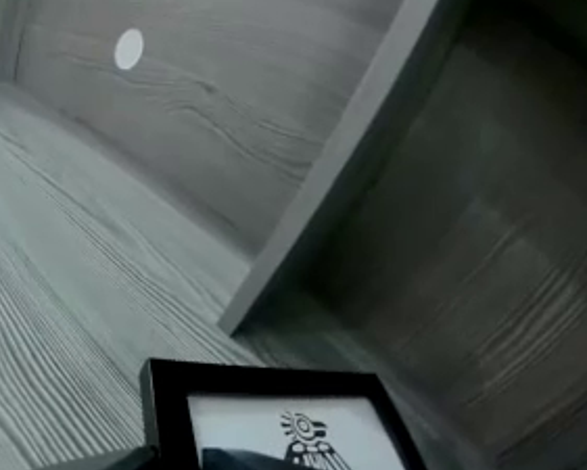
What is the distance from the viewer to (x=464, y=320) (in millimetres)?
249

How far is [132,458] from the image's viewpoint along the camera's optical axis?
2.83 inches

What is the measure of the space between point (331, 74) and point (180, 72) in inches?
5.97

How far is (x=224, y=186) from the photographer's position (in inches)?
12.06

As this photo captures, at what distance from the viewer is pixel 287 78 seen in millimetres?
271

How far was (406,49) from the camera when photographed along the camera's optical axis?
12.0cm

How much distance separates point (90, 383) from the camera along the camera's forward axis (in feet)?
0.322

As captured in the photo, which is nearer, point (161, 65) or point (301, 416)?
point (301, 416)

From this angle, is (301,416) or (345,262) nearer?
(301,416)

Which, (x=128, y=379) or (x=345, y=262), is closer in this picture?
(x=128, y=379)

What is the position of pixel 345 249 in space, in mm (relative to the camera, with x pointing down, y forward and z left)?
(12, 276, -43)

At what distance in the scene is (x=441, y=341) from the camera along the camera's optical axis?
25.7cm

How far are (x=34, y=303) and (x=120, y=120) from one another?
300 mm

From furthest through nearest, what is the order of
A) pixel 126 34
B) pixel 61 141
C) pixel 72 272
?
1. pixel 126 34
2. pixel 61 141
3. pixel 72 272

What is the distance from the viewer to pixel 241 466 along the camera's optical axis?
77mm

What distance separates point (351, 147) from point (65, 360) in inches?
5.80

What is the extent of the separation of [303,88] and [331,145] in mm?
156

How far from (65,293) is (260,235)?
19.3cm

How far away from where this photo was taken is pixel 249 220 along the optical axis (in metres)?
0.302

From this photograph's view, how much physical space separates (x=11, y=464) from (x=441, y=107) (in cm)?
31.2

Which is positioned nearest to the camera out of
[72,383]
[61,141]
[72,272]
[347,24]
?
[72,383]

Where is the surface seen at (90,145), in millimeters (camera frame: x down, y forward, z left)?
(-112, 306, 218)

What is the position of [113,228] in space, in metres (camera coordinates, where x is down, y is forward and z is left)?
(-0.008, 0.196, 0.122)
